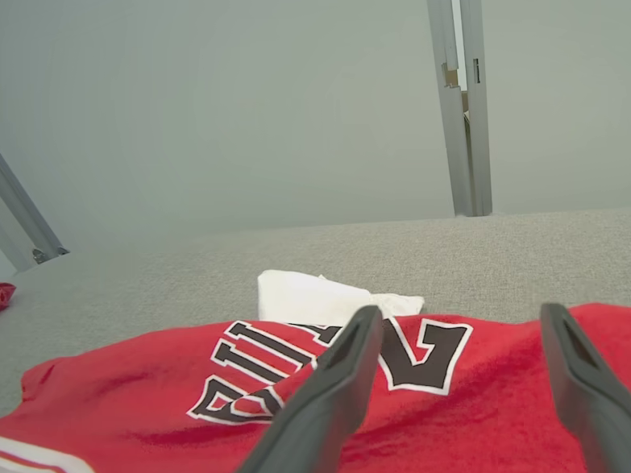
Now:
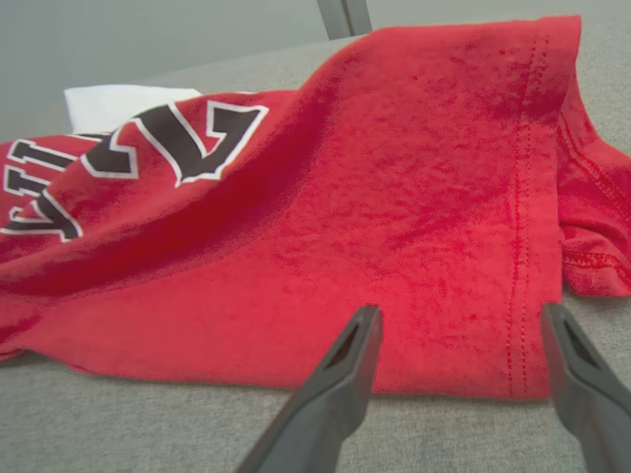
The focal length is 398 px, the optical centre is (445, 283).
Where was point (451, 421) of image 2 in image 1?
out of view
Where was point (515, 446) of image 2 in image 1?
out of view
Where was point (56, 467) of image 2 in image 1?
out of view
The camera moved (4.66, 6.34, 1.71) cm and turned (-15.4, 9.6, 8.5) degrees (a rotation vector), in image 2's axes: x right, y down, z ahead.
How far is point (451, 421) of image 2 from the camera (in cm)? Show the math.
Same point in image 1: out of view, so can't triangulate
Estimated depth ≈ 14.3 cm
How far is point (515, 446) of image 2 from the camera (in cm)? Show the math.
Same point in image 1: out of view, so can't triangulate
Estimated depth ≈ 13.7 cm
